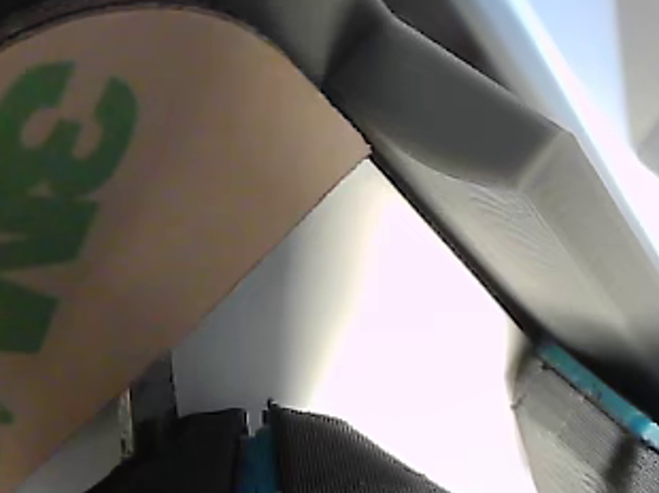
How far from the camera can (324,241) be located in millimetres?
125

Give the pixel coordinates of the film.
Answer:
(37, 270)

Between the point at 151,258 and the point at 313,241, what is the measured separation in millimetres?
17

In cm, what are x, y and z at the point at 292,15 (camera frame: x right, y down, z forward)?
(-0.3, -1.8, 11.5)

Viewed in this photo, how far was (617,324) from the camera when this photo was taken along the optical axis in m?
0.13

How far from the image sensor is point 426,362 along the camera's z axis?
0.14 meters

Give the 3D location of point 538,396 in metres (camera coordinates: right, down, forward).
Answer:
(0.021, 0.015, 0.148)

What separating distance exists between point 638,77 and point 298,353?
0.20 meters

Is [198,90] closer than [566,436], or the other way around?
[198,90]

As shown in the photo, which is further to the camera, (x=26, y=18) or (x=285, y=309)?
(x=285, y=309)

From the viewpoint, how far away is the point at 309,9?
11.5 centimetres

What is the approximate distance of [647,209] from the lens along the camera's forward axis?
346 mm

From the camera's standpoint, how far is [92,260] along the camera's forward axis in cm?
10.8

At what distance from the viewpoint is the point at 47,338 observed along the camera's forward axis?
0.358 feet

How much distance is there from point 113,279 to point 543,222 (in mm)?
34

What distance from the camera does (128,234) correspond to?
4.28 inches

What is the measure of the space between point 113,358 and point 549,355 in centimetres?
5.4
